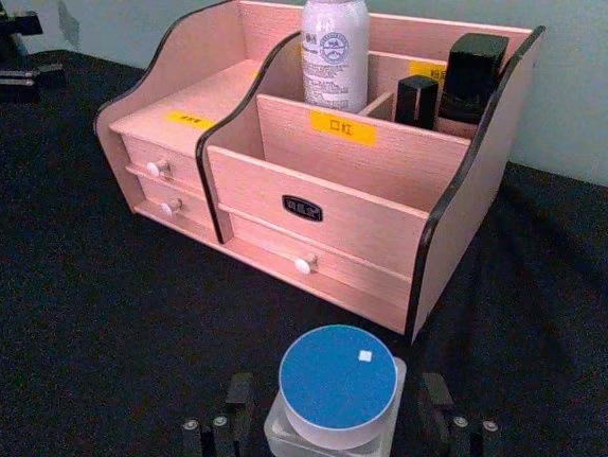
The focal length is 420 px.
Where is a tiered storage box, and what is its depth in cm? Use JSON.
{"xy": [331, 203], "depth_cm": 24.5}
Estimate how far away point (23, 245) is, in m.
0.356
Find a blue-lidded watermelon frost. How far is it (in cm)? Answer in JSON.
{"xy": [338, 383], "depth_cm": 17.4}
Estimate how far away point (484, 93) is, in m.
0.236
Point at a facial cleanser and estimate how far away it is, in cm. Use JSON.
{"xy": [333, 54], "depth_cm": 26.3}
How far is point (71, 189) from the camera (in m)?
0.418
